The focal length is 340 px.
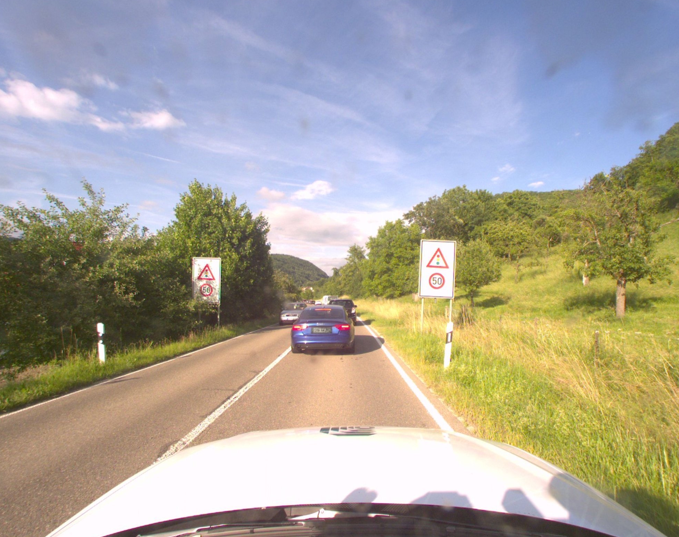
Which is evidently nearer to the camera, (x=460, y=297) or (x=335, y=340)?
(x=335, y=340)

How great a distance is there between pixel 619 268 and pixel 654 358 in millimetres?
9150

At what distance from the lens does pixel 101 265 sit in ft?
39.3

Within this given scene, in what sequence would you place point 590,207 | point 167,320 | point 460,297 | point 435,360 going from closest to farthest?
point 435,360
point 167,320
point 590,207
point 460,297

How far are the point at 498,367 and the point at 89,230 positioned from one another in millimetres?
14382

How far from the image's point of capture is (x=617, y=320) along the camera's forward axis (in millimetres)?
13228

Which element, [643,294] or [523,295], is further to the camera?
[523,295]

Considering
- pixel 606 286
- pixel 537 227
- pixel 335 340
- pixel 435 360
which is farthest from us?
pixel 537 227

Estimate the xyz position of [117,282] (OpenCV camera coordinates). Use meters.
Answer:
(-7.21, 0.47, 10.98)

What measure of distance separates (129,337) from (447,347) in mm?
11333

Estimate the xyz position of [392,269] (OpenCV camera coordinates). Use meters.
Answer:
(7.84, 0.19, 49.43)

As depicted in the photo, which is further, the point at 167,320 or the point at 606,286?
the point at 606,286

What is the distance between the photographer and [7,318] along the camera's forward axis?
27.9 ft

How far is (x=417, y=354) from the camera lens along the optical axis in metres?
8.28

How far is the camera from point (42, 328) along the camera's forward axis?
28.3ft

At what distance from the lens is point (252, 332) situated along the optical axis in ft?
52.2

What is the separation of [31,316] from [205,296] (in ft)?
21.6

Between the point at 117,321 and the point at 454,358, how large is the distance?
418 inches

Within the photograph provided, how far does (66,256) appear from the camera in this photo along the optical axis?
444 inches

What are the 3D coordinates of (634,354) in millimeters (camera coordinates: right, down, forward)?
(6014, 1723, 6646)

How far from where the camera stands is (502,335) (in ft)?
31.1

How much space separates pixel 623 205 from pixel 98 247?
63.3 ft

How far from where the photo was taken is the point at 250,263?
849 inches
